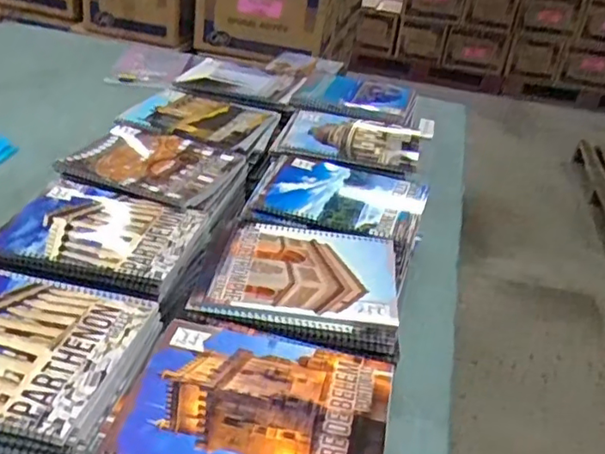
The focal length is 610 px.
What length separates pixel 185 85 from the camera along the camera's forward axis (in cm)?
106.7

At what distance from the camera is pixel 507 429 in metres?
1.748

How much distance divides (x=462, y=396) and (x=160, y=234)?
1404mm

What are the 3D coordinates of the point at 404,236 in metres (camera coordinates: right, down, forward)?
(0.119, 0.011, 0.709)

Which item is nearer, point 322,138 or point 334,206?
point 334,206

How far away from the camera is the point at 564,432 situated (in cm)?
181.1

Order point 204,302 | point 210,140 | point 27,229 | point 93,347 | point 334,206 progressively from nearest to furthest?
point 93,347 < point 204,302 < point 27,229 < point 334,206 < point 210,140

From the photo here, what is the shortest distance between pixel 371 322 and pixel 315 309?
0.181 ft

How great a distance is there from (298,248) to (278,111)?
0.443 m

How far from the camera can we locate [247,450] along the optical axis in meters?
0.433

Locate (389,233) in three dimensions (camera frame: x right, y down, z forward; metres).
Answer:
(0.102, 0.008, 0.708)

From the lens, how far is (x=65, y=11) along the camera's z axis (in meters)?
2.195

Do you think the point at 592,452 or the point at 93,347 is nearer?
the point at 93,347

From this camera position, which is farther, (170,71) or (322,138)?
(170,71)

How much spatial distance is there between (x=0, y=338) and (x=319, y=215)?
374 millimetres

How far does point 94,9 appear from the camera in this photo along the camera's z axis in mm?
2155

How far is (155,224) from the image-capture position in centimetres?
68.7

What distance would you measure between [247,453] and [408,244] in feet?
1.193

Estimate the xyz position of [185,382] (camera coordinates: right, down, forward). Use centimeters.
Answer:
(-9.3, 12.3, 48.1)

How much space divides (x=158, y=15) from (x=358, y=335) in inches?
71.53

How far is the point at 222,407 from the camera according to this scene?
0.462 metres

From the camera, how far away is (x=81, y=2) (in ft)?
7.129

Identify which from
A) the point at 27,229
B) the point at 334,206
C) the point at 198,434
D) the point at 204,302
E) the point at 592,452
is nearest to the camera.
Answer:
the point at 198,434
